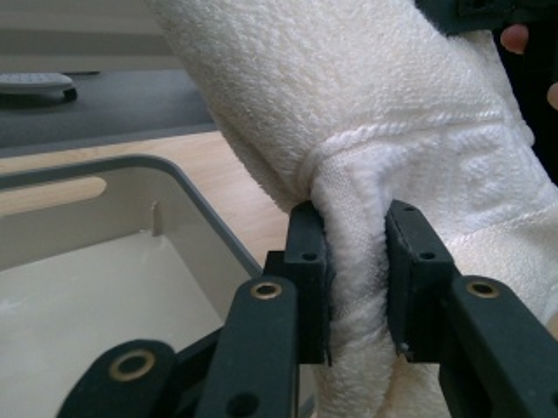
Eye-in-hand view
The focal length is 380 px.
### What's the range from the camera to the spot at pixel (457,283)? No need to be exact. Say it as you would aloud.
sixty-nine millimetres

### I need the actual distance from the spot at pixel (368,384) to the spot at pixel (260,232), not the on-screen one. No need to be exact. Say it as you would aloud.
three hundred forty-seven millimetres

### How far is the spot at pixel (260,232) from where the picture was taken? No need to be exact. Say it as you would aloud.
four hundred thirty millimetres

### Check whether the distance from the camera to the spot at pixel (290,67) is below 200 millimetres. True or false?
true

### Determine whether the spot at pixel (368,384) or the spot at pixel (21,213) is closer to the camera.
the spot at pixel (368,384)

### The spot at pixel (14,397) is how far from the camera? No need to be exact. Say it as you would aloud.
two hundred sixty-five millimetres

